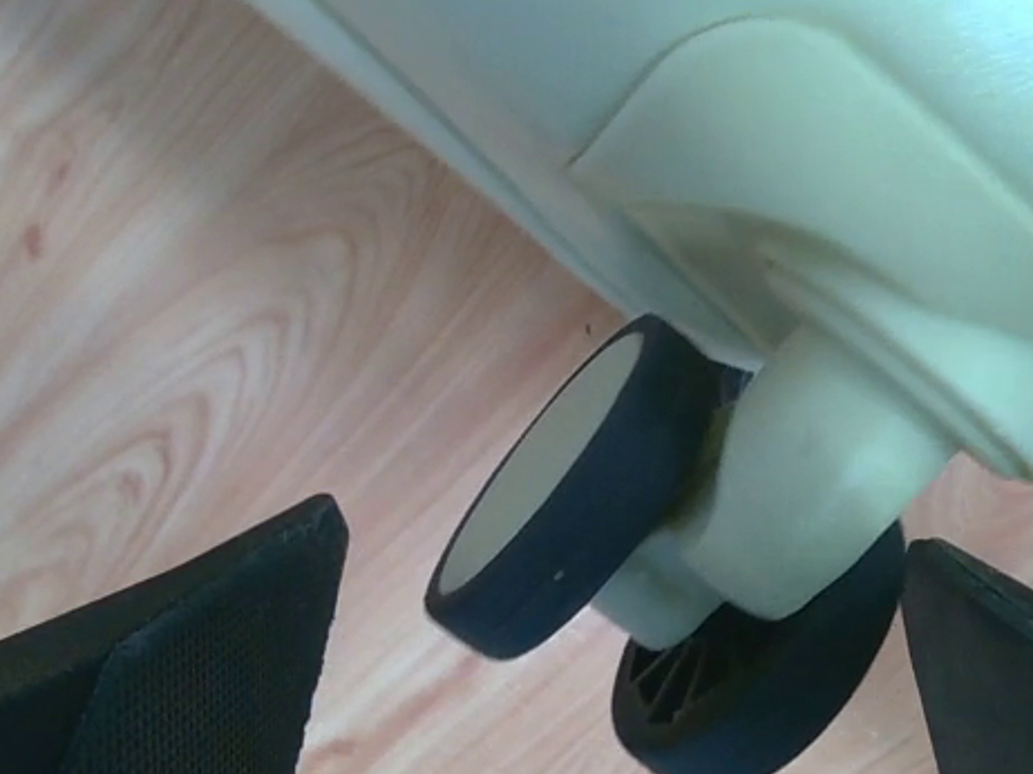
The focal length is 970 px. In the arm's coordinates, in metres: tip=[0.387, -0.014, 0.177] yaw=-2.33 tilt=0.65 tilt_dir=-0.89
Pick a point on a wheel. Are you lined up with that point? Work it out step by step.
Wheel: pixel (591, 477)
Where the gripper would land if lowered straight down: (620, 539)
Gap right in the picture ~ -0.007 m
Gap up in the picture ~ 0.019 m
Picture right, in the arm's axes = (cos(yaw), sin(yaw)) = (cos(-2.33), sin(-2.33)) = (-0.688, -0.725)
Picture up, in the arm's axes = (-sin(yaw), cos(yaw)) = (0.725, -0.688)
Move = gap right * picture right + gap up * picture up = -0.007 * (-0.688, -0.725) + 0.019 * (0.725, -0.688) = (0.019, -0.008) m
Target = tip + move = (0.387, -0.014) + (0.019, -0.008) = (0.406, -0.022) m
Length of the move = sqrt(0.019**2 + (-0.008)**2) = 0.021 m
Lined up (within 0.02 m)? 0.021 >= 0.02, so no
